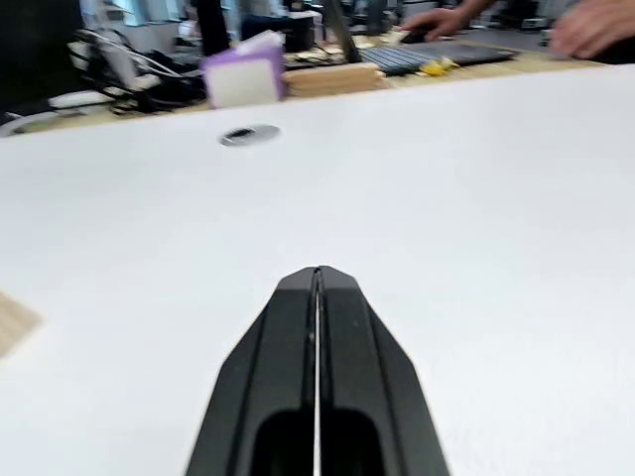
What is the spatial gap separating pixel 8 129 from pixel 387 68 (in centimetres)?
64.3

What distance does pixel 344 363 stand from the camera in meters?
0.061

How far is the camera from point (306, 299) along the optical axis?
0.074 meters

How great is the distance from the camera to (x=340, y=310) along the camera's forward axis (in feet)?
0.233

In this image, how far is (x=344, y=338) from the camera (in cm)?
6.5

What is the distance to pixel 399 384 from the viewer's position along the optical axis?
5.9 centimetres

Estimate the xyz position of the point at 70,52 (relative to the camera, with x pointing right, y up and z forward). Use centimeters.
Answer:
(-51.9, 43.1, 62.6)

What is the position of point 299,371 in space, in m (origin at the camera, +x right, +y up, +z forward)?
(-0.004, -0.023, 0.060)

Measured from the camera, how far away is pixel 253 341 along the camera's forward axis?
0.065 meters

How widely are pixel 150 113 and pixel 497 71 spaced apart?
1.828 feet

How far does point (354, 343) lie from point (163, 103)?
1.905ft

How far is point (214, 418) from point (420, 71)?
1.939 ft

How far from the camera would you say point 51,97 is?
1.977ft

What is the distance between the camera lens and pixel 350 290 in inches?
3.05

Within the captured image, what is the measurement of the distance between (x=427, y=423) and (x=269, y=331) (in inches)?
1.40

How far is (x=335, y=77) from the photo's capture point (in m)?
0.451

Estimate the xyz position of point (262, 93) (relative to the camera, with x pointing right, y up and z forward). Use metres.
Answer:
(-0.077, 0.230, 0.428)
